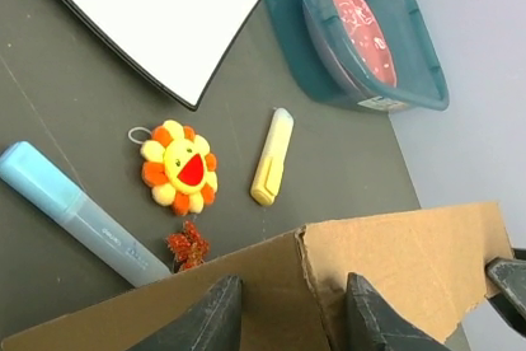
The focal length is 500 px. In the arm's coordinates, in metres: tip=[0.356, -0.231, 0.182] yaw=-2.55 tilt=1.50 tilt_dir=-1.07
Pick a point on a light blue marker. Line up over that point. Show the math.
Light blue marker: at (23, 165)
Going straight down, the gripper lands at: (291, 287)
Offset right in the picture ≈ -0.044 m
Offset up in the picture ≈ 0.096 m
Picture right, in the arm's axes = (cos(yaw), sin(yaw)) = (cos(-2.55), sin(-2.55)) = (-0.830, -0.558)
Picture up, in the arm's axes = (-sin(yaw), cos(yaw)) = (0.558, -0.830)
Move = offset right · picture right + offset up · picture up = -0.044 · (-0.830, -0.558) + 0.096 · (0.558, -0.830) = (0.090, -0.055) m
Goal = tip + move = (0.356, -0.231) + (0.090, -0.055) = (0.446, -0.286) m
Length of the move = √(0.090² + (-0.055)²) = 0.105 m
Lined up to begin with (within 0.02 m)? 0.105 ≥ 0.02, so no
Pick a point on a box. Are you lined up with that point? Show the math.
Box: at (424, 257)
Going straight down, the gripper lands at: (291, 287)
Offset right in the picture ≈ 0.077 m
Offset up in the picture ≈ 0.039 m
Picture right, in the arm's axes = (cos(yaw), sin(yaw)) = (cos(-2.55), sin(-2.55)) = (-0.830, -0.558)
Picture up, in the arm's axes = (-sin(yaw), cos(yaw)) = (0.558, -0.830)
Move = offset right · picture right + offset up · picture up = 0.077 · (-0.830, -0.558) + 0.039 · (0.558, -0.830) = (-0.042, -0.075) m
Goal = tip + move = (0.356, -0.231) + (-0.042, -0.075) = (0.314, -0.306) m
Length of the move = √((-0.042)² + (-0.075)²) = 0.086 m
Lined up (within 0.02 m)? 0.086 ≥ 0.02, so no
